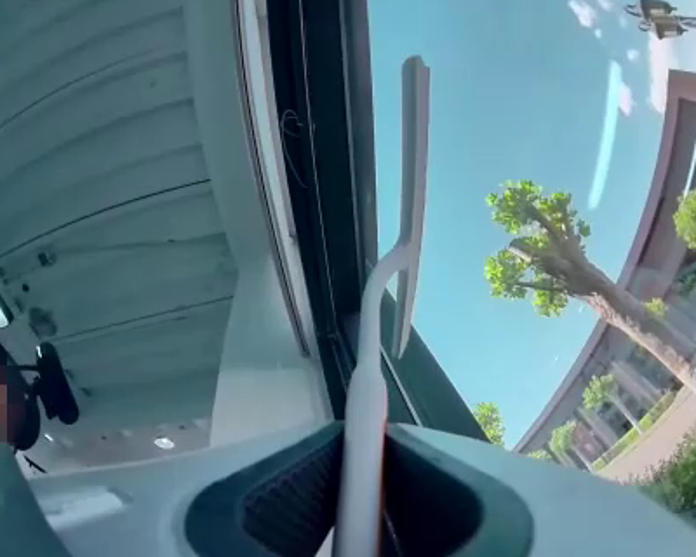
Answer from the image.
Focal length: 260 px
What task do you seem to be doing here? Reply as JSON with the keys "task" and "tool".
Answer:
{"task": "cleaning a window", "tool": "squeegee"}
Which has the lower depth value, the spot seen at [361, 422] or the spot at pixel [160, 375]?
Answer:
It looks like the spot seen at [361, 422] is nearer.
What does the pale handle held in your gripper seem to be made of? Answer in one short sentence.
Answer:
It seems to be made of plastic.
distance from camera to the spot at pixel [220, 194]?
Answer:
I'd estimate 1.1 metres.
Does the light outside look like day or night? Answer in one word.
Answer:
Day
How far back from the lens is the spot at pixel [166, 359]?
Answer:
That's 1.6 metres.
